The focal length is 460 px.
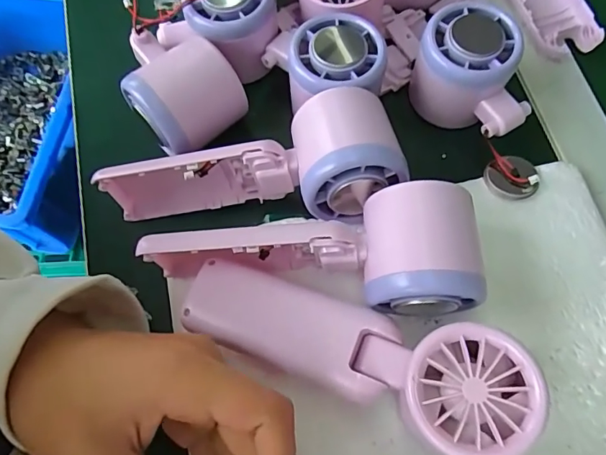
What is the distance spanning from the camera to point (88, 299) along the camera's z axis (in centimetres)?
22.1

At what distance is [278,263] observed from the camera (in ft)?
0.856

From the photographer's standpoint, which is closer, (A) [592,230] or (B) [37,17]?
(A) [592,230]

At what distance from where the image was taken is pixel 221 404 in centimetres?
17.9

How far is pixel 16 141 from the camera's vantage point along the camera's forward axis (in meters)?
0.601

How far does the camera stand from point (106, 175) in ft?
0.823

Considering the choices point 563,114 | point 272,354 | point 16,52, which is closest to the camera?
point 272,354

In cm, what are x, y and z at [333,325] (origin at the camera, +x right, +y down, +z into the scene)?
(1.4, 4.5, 21.4)

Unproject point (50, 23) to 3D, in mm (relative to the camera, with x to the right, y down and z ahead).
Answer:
(-366, -295, 672)

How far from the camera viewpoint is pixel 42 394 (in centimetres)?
18.4

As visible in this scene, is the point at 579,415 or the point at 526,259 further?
the point at 526,259

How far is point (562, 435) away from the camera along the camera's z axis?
229mm

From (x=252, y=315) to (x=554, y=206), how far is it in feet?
0.601

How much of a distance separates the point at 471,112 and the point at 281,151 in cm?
12.3

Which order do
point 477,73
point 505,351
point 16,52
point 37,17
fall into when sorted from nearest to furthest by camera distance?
point 505,351 → point 477,73 → point 37,17 → point 16,52

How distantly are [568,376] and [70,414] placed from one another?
0.769ft

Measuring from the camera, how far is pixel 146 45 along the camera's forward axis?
0.275 metres

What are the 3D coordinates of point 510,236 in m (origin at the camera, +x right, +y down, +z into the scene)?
(0.118, 0.005, 0.264)

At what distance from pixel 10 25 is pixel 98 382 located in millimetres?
713

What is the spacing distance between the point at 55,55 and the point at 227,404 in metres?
0.734

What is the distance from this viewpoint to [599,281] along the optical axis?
0.834ft

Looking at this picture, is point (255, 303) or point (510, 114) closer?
point (255, 303)
